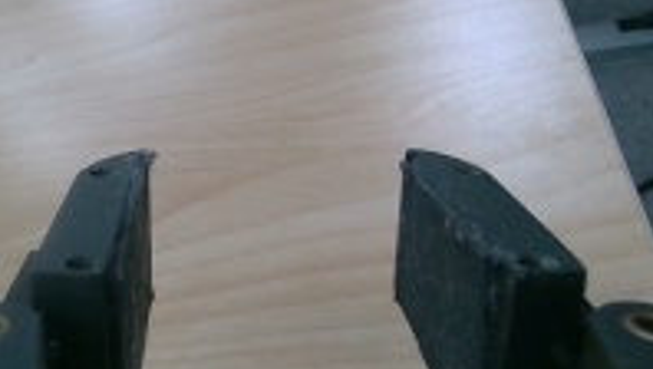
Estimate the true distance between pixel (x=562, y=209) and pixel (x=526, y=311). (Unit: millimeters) 120 millimeters
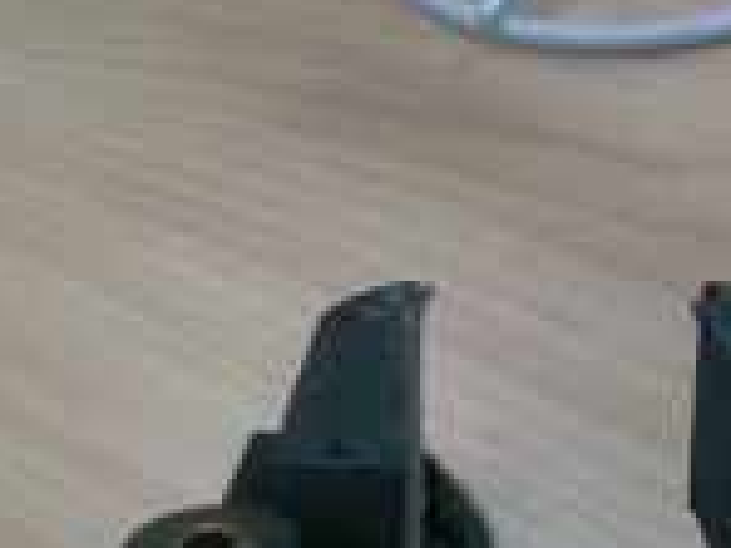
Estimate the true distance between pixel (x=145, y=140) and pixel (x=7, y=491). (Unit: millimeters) 91 millimeters
